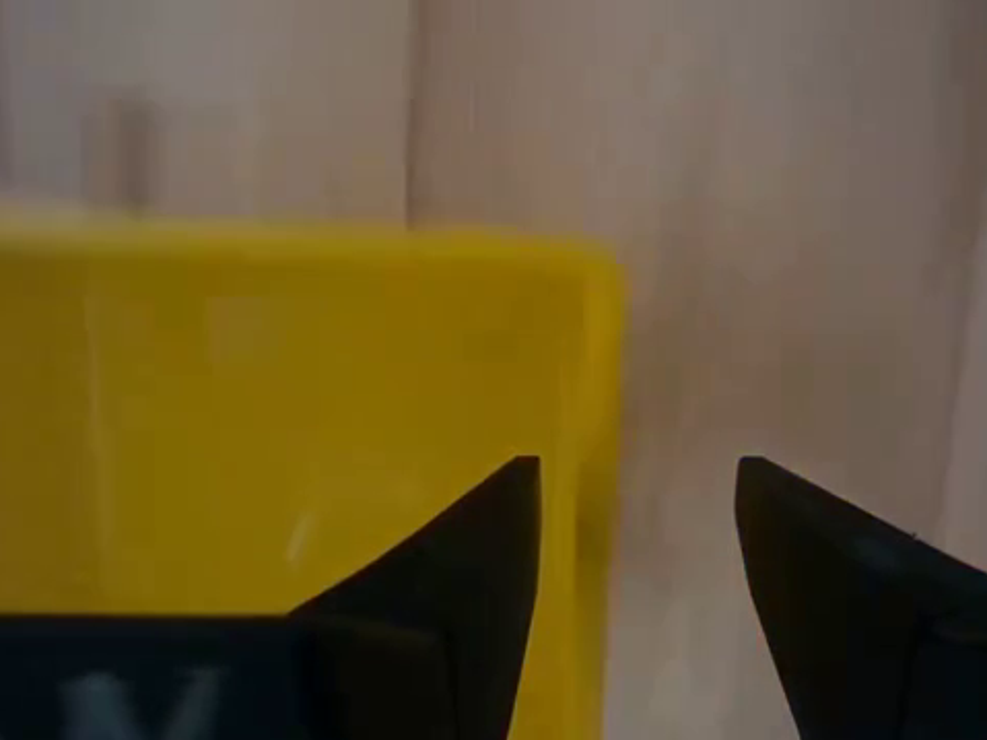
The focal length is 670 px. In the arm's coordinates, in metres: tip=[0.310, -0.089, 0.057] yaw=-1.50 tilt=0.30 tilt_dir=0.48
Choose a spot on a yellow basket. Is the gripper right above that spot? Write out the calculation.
Yellow basket: at (223, 394)
Where the gripper would land: (660, 431)
Error right in the picture ≈ -0.112 m
Error up in the picture ≈ 0.011 m
Picture right, in the arm's axes = (cos(yaw), sin(yaw)) = (cos(-1.50), sin(-1.50)) = (0.071, -0.997)
Picture up, in the arm's axes = (-sin(yaw), cos(yaw)) = (0.997, 0.071)
Move = error right × picture right + error up × picture up = -0.112 × (0.071, -0.997) + 0.011 × (0.997, 0.071) = (0.003, 0.112) m
New position = tip + move = (0.310, -0.089) + (0.003, 0.112) = (0.313, 0.023) m
Distance to move = √(0.003² + 0.112²) = 0.112 m
Lined up (within 0.02 m)? 0.112 ≥ 0.02, so no
